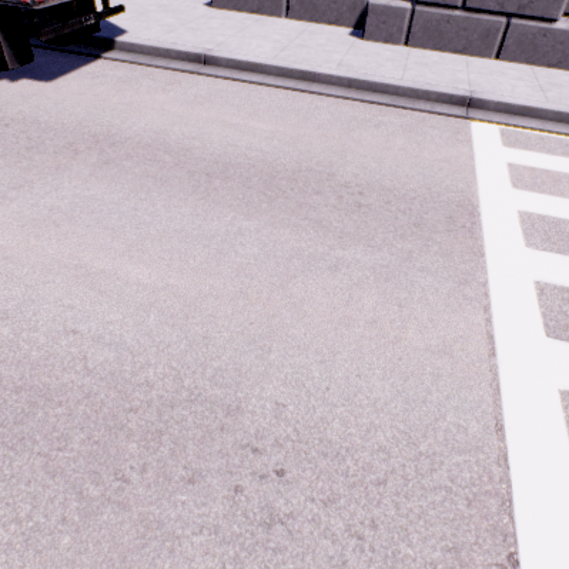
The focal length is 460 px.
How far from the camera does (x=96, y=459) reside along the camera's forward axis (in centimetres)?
294

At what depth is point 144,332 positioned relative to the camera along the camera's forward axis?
3758 millimetres

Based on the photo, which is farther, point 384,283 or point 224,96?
point 224,96

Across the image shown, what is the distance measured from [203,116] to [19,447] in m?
5.61

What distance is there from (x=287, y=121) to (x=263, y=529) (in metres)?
6.08

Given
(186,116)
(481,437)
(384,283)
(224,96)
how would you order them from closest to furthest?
(481,437) < (384,283) < (186,116) < (224,96)

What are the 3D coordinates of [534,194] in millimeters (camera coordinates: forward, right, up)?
(5955, 3321, 1193)

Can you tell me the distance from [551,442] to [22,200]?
18.2 ft

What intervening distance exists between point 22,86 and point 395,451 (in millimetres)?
8079

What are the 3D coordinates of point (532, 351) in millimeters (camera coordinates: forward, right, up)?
(3844, 2132, -574)

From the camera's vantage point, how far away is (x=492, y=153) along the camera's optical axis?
6859 millimetres

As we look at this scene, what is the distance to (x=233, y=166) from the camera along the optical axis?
601 cm

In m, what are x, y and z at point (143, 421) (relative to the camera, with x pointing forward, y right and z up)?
(3.16, -0.96, -0.94)

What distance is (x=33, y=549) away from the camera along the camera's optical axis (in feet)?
8.33

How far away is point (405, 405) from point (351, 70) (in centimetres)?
724

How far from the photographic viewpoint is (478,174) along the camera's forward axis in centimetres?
629

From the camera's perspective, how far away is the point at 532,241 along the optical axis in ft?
16.8

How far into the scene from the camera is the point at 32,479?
2823 millimetres

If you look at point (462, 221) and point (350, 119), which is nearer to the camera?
point (462, 221)

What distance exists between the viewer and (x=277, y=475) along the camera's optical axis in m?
2.92

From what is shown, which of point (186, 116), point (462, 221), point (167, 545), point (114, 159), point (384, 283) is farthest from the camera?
point (186, 116)

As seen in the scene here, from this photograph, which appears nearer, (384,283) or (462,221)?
(384,283)

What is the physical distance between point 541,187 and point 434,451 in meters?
4.62
